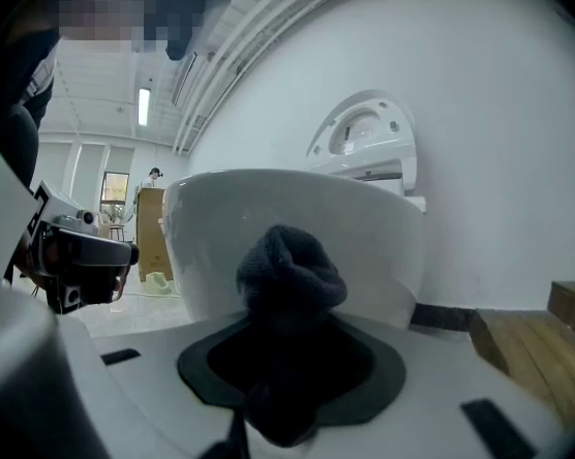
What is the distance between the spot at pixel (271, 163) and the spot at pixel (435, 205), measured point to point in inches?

Close to 39.3 inches.

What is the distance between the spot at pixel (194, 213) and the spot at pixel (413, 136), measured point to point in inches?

Close to 20.3 inches.

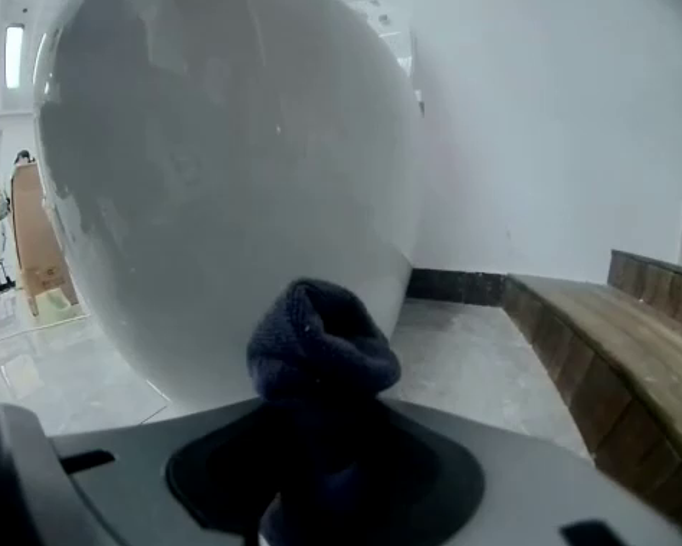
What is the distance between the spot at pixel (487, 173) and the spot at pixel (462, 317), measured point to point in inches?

Close to 14.7 inches.

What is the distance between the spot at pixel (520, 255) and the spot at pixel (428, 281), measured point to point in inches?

Close to 10.4 inches.

